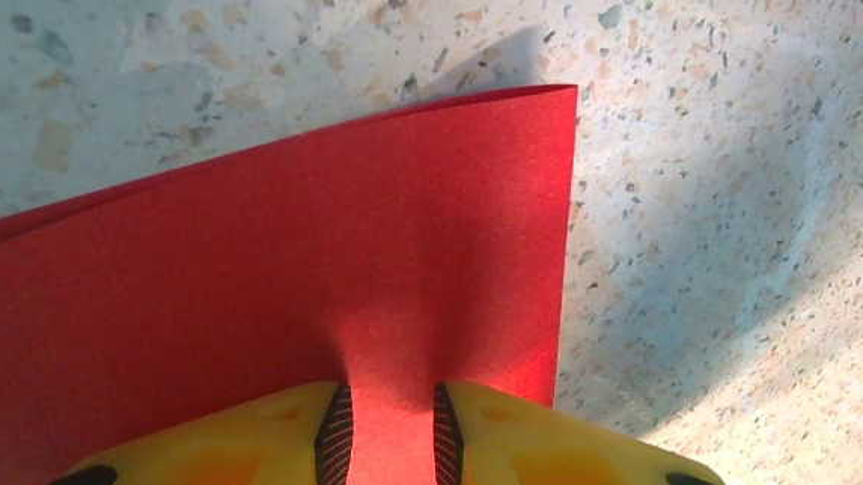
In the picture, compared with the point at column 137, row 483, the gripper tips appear higher.
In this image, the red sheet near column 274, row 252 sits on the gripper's left.
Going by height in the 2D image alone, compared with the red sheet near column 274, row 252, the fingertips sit lower.
